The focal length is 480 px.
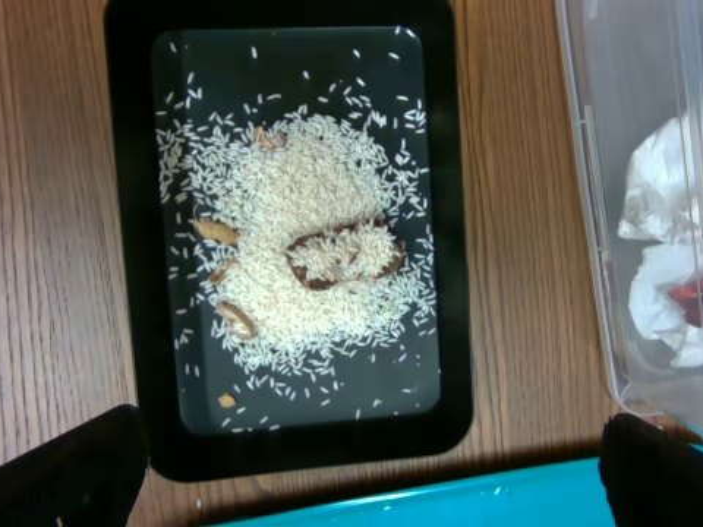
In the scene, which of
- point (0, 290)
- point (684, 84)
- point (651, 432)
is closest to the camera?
point (651, 432)

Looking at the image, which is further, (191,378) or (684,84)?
(191,378)

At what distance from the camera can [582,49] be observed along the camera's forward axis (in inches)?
12.08

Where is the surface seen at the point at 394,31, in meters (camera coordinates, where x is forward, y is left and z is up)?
(0.299, -0.028, 0.146)

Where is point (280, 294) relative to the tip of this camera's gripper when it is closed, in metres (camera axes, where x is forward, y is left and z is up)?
(0.203, 0.048, 0.015)

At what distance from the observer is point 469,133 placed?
0.31m

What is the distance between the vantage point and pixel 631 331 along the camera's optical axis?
312mm

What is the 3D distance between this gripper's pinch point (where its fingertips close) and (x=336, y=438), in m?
0.23

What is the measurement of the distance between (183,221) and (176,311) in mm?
55

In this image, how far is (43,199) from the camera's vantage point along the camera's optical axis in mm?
291

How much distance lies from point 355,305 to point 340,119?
117 mm

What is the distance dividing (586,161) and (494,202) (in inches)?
2.77

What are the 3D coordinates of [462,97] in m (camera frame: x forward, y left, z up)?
(0.306, -0.072, 0.108)

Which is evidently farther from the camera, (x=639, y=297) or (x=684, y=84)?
(x=639, y=297)

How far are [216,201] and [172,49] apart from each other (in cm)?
9.4

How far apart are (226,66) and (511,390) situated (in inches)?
10.91

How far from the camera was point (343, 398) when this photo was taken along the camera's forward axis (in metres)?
0.31

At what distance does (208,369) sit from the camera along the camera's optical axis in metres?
0.30

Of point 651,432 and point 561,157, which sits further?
point 561,157

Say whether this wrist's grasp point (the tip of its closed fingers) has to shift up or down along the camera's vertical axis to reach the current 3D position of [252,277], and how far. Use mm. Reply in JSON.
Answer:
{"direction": "up", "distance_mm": 26}

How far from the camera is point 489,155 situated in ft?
1.01

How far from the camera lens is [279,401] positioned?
0.30 meters

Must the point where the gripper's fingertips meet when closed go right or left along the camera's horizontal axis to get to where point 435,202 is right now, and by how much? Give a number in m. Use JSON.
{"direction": "right", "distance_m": 0.050}

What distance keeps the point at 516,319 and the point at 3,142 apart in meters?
0.33

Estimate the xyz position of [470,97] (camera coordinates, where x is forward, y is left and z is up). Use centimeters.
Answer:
(30.6, -7.8, 10.8)

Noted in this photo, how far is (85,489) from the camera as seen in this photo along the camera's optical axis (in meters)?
0.08

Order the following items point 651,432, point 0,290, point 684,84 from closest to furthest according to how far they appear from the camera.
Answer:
point 651,432 < point 684,84 < point 0,290
